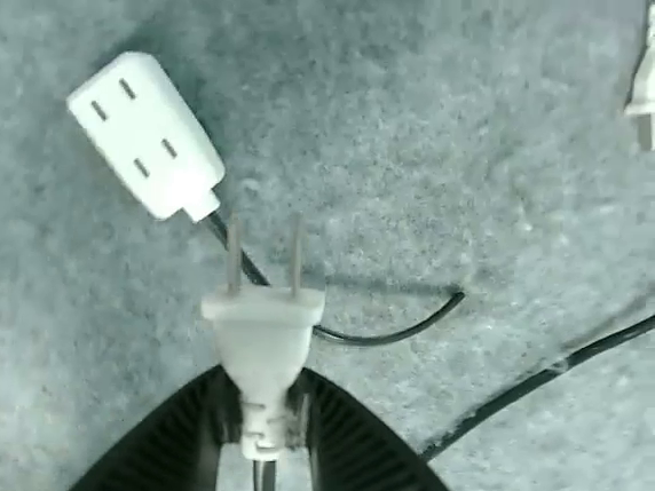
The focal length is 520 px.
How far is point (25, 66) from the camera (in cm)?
17.6
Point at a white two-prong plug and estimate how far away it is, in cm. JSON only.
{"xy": [262, 338], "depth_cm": 11.3}
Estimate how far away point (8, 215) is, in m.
0.190
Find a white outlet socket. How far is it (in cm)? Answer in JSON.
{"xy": [148, 134], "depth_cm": 16.8}
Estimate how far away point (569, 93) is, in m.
0.195
